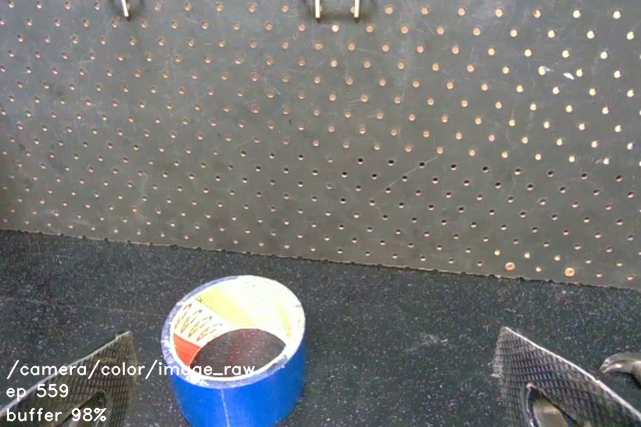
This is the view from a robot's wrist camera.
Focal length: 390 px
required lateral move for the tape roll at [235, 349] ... left
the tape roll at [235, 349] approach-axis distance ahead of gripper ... 0.131 metres
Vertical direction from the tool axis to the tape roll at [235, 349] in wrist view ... down
